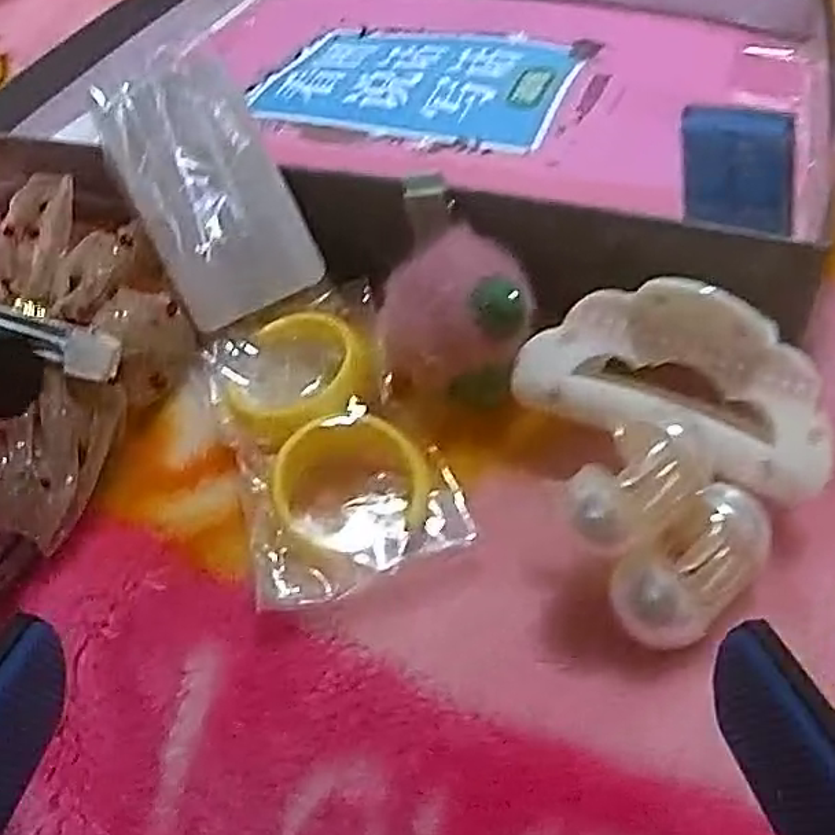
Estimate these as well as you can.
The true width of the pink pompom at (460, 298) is 1.4 in.
